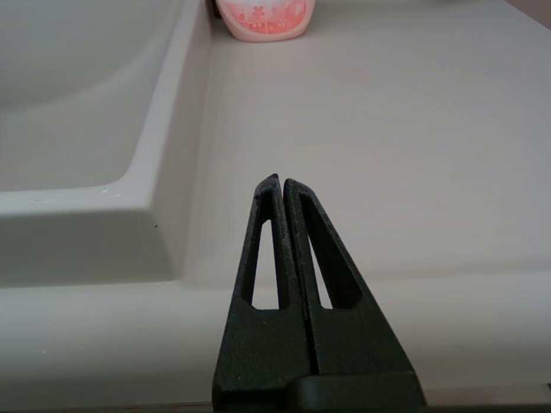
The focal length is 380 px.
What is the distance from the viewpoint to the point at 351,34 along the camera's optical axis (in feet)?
1.357

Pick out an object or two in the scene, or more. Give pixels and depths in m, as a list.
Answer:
- pink soap bottle (264, 12): 0.386 m
- desk (410, 140): 0.290 m

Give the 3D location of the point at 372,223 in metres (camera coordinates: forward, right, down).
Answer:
(0.237, 0.059, 0.011)

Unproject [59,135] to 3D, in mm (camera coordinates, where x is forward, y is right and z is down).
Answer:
(379, -224, -73)

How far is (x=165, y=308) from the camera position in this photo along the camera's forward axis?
18.7cm

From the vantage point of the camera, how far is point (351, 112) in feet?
1.035

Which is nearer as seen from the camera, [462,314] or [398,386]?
[398,386]

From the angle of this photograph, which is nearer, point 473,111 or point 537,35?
point 473,111

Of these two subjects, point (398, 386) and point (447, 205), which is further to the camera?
point (447, 205)

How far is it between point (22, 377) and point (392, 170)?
0.817 feet

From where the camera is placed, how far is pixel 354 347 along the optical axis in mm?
71

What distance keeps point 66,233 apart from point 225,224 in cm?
9.2

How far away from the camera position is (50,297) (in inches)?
7.39

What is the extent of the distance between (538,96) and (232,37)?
297 millimetres

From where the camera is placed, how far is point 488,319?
0.191 metres

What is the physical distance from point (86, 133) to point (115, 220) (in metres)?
0.251

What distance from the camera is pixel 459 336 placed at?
18.9 centimetres

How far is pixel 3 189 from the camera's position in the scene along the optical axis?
0.331m
